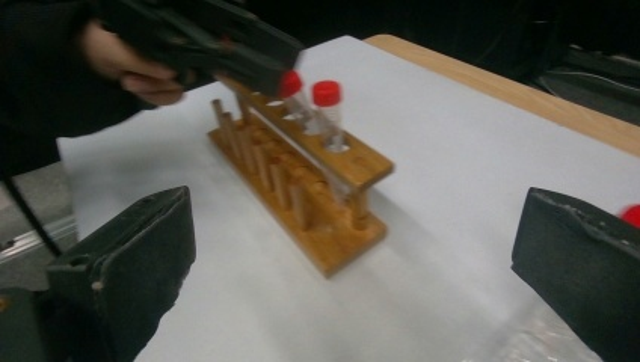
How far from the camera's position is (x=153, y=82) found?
252mm

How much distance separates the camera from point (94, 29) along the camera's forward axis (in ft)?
0.770

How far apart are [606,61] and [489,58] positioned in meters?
0.773

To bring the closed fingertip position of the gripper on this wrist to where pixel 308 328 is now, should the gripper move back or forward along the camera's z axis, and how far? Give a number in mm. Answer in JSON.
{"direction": "forward", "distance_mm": 125}

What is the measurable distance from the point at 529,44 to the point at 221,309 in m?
1.666

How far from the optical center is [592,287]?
6.7 centimetres

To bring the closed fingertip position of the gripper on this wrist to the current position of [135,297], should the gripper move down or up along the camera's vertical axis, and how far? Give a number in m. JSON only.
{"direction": "down", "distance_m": 0.017}

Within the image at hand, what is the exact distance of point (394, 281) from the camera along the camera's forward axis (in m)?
0.260

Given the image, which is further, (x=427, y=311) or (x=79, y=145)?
(x=79, y=145)

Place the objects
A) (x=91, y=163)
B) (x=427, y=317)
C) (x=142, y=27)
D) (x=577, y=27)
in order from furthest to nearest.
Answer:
(x=577, y=27)
(x=91, y=163)
(x=427, y=317)
(x=142, y=27)

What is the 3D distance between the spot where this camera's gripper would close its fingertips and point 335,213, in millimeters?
183

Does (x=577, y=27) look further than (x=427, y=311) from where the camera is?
Yes

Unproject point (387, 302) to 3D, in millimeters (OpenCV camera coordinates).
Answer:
(51, 92, 247)

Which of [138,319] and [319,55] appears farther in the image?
[319,55]

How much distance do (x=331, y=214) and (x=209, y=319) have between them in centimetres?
12.8

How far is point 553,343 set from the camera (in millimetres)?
215

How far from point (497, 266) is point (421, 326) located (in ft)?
0.273

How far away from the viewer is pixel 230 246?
0.295 m

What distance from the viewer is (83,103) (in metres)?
0.280

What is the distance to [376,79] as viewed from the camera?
1.631 ft

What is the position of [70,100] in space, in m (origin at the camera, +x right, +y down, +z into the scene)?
(-0.210, -0.068, 0.274)

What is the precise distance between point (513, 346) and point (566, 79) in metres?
1.889

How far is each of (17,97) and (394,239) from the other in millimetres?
334

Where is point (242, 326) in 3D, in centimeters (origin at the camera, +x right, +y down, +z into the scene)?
(-5.7, 10.8, 24.1)

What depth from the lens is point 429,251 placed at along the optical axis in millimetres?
277

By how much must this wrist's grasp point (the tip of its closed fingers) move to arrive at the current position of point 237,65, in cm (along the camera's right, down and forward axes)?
(-6.2, -8.1, 10.1)

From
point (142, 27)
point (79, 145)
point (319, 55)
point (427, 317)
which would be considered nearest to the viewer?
point (142, 27)
